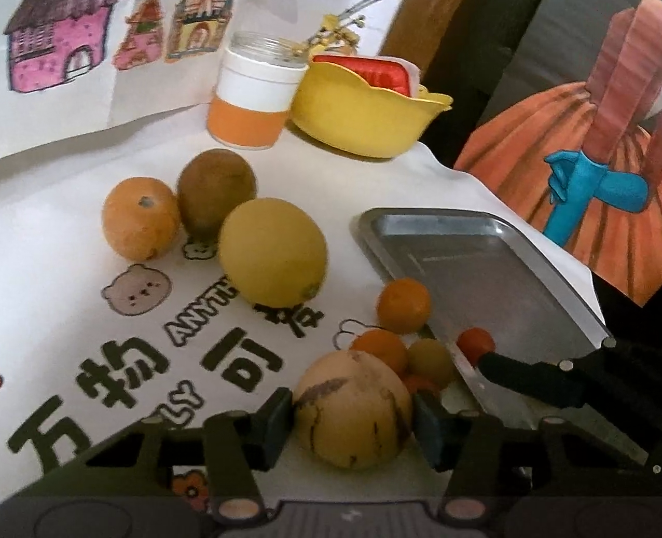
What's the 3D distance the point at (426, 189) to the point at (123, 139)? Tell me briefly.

Just about 335 millimetres.

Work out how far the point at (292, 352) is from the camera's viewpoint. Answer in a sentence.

The camera is 193 millimetres from the point at (292, 352).

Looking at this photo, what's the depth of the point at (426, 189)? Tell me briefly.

Close to 447 millimetres.

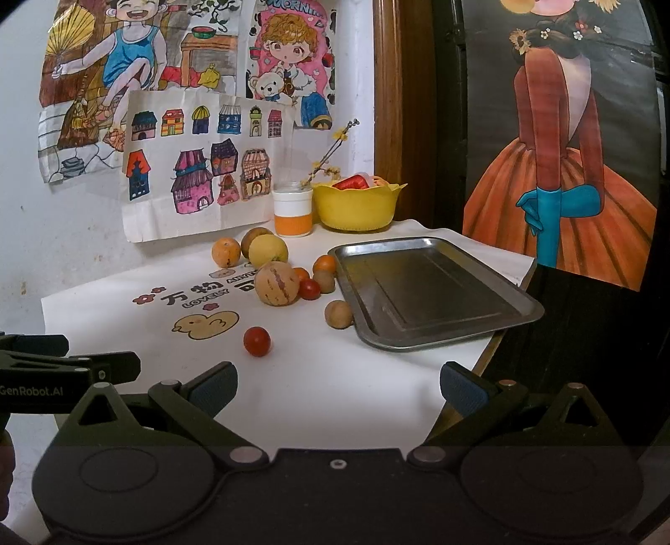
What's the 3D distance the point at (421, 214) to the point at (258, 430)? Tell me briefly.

Just about 813 millimetres.

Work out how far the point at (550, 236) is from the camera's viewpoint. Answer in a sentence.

The camera is 720 millimetres from the point at (550, 236).

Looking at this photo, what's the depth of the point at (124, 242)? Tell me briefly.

Close to 422 millimetres.

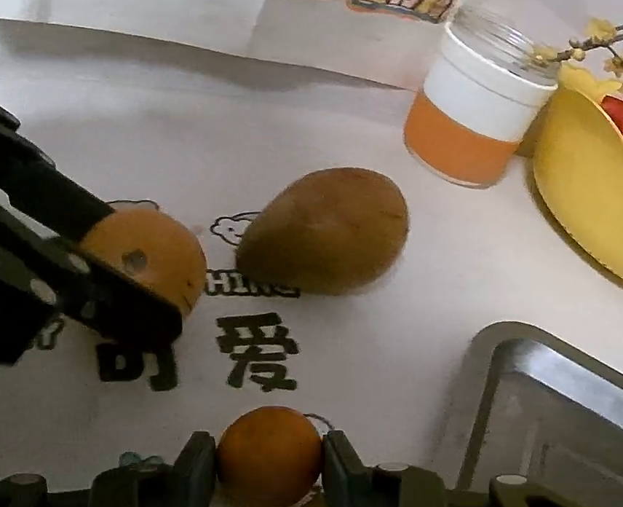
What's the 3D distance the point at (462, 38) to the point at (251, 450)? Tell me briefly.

Just about 288 millimetres.

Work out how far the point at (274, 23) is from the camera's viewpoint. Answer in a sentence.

The camera is 312 millimetres from the point at (274, 23).

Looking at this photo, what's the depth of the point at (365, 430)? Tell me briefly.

Close to 197 millimetres.

